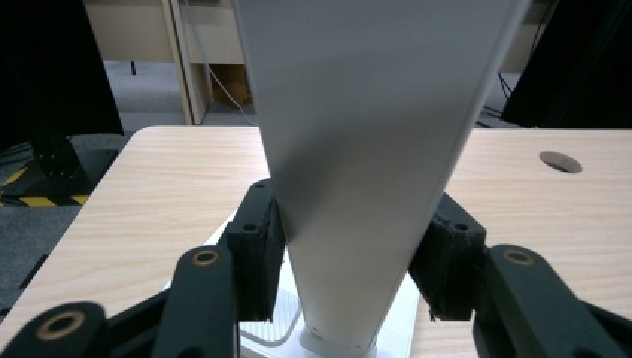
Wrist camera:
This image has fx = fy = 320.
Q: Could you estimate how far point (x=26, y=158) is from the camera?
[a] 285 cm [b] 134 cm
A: b
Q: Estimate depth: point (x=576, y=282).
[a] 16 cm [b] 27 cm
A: b
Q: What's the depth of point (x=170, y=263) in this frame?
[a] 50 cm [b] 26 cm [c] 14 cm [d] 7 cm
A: b
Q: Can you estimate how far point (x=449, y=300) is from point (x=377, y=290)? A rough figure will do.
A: 3 cm
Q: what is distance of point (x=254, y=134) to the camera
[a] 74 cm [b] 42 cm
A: b
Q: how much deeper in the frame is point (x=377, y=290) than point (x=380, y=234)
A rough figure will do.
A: 2 cm
